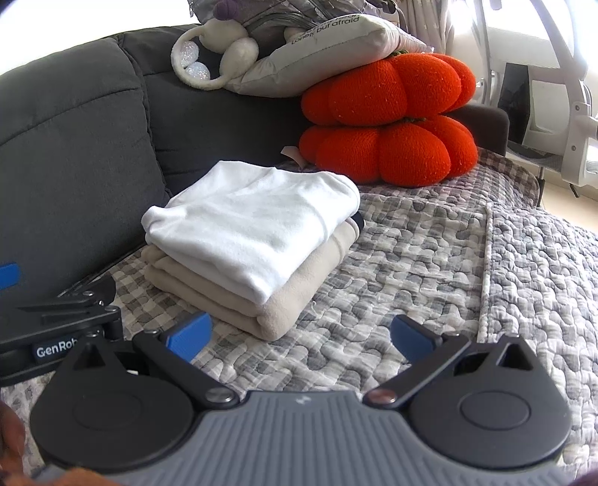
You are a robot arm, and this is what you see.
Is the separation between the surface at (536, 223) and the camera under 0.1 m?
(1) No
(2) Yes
1
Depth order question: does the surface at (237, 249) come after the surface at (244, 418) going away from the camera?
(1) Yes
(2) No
1
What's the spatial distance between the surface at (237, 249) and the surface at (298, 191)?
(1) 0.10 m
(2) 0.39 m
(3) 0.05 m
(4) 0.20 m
1
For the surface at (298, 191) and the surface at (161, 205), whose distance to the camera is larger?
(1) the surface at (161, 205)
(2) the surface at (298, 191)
1
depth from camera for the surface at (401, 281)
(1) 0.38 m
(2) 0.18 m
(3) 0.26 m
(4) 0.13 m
3
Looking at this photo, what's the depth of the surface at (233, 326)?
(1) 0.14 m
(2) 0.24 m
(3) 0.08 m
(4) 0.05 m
2
